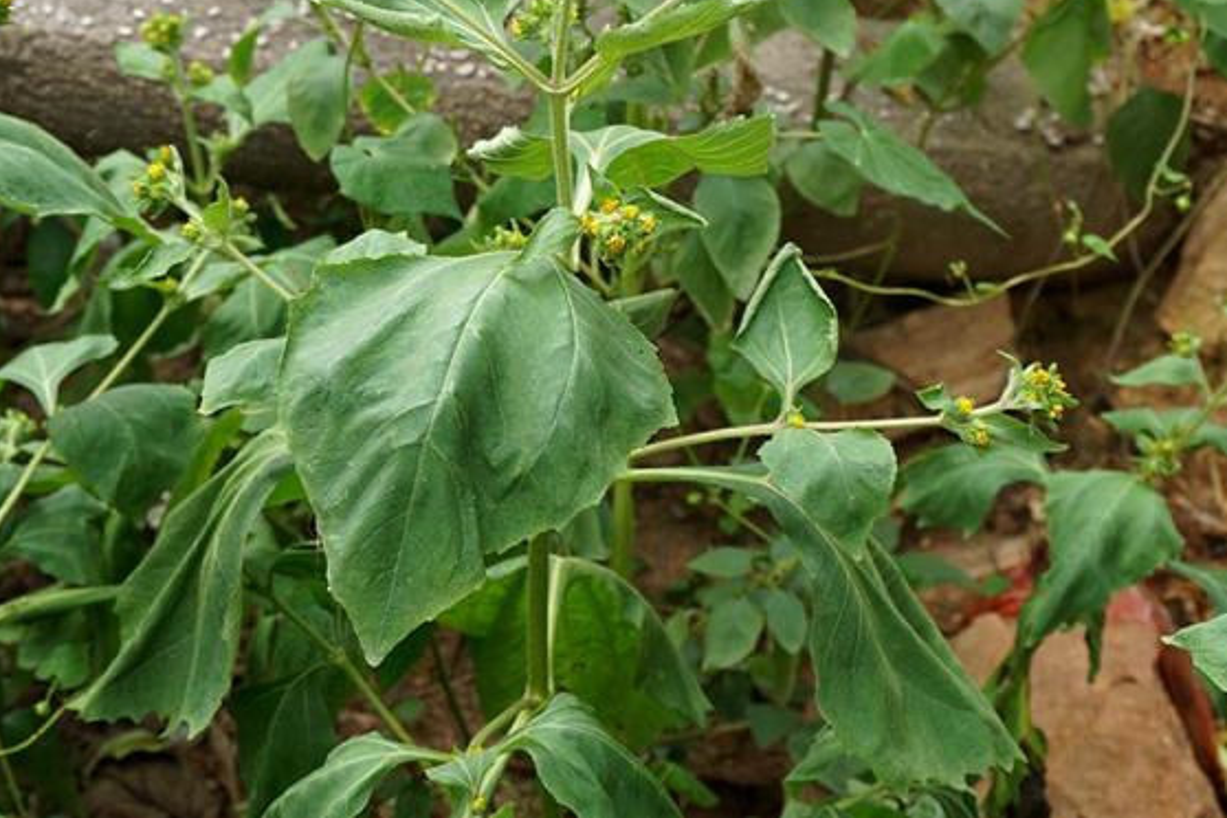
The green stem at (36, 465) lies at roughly 119.2 cm from the camera.
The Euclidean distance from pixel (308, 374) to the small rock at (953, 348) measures 74.8 cm.
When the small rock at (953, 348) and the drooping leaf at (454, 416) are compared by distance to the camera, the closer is the drooping leaf.
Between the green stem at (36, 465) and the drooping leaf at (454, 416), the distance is 32.2 cm.
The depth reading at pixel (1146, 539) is 118.1 cm.
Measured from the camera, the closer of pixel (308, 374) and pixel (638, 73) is pixel (308, 374).
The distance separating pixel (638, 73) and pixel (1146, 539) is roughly 29.6 cm.
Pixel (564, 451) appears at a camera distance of 92.1 cm.
